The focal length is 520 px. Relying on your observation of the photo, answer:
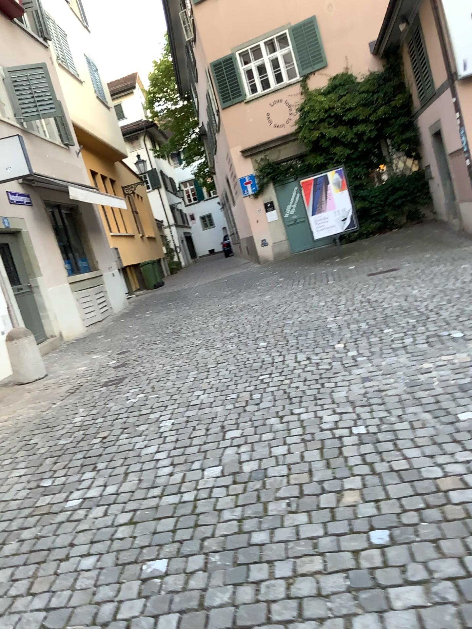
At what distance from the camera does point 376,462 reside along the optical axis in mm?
2688

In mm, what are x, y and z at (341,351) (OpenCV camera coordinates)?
(955, 391, 4684)

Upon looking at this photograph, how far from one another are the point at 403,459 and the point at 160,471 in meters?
1.40

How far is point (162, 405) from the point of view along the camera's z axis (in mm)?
4344

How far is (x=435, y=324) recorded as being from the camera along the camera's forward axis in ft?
15.7

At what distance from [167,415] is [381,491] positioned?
2.05 metres

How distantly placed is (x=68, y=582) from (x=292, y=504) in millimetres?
1049

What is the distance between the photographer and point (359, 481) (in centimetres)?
254

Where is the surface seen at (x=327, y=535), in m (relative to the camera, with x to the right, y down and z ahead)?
(0.38, 0.95, 2.18)

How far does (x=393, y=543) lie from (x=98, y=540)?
1.39 meters

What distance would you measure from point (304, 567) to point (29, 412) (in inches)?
142

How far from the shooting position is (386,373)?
392cm

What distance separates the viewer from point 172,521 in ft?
8.43

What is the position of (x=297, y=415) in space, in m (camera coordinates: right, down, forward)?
(0.42, 0.72, 3.51)

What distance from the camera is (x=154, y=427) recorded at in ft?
12.7

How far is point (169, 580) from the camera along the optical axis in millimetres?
2143

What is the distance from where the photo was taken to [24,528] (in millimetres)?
2834
